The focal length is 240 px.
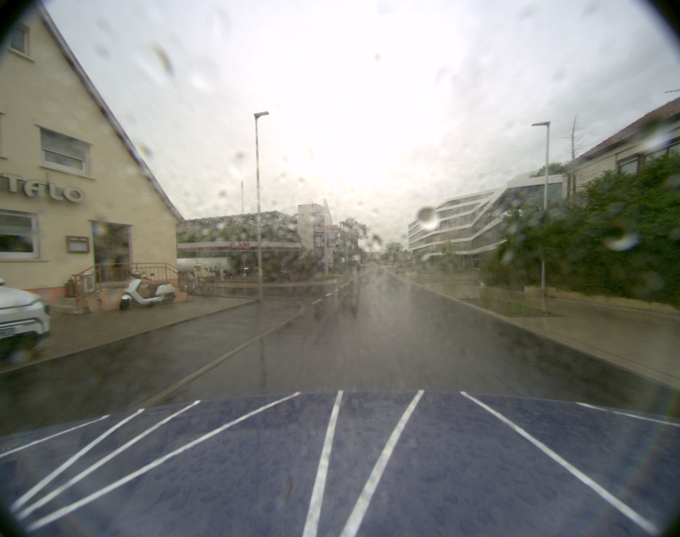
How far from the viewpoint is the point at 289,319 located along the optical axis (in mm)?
7921

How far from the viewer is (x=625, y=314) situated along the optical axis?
765 centimetres

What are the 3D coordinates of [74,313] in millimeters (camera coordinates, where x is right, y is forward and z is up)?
(-7416, 6642, -1179)

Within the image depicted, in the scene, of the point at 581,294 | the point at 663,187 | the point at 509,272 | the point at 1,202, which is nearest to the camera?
the point at 1,202

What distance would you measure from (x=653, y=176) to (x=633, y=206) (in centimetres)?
148

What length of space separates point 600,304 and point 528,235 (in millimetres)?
4067

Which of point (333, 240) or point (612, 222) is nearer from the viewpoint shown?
point (612, 222)

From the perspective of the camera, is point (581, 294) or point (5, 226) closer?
point (5, 226)

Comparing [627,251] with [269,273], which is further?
[269,273]

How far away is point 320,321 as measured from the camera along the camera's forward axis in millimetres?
7759

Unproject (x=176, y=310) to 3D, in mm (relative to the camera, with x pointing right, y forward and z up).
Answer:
(-5777, 8389, -1392)

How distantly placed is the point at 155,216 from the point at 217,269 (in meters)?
27.9

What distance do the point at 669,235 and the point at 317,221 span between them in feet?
220

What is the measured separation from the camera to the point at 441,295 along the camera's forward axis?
13180 mm

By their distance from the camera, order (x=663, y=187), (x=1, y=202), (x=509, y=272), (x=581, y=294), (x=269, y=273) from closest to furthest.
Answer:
(x=1, y=202), (x=663, y=187), (x=581, y=294), (x=509, y=272), (x=269, y=273)

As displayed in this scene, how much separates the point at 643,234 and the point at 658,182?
261 centimetres

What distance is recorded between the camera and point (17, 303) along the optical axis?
3789mm

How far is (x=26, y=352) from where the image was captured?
11.8ft

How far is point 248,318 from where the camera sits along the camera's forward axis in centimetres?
772

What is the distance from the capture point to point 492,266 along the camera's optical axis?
17.1 m

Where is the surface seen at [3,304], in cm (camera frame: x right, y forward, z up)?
(-516, 365, -51)

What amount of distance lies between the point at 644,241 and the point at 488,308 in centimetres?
418

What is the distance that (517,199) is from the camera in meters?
34.1
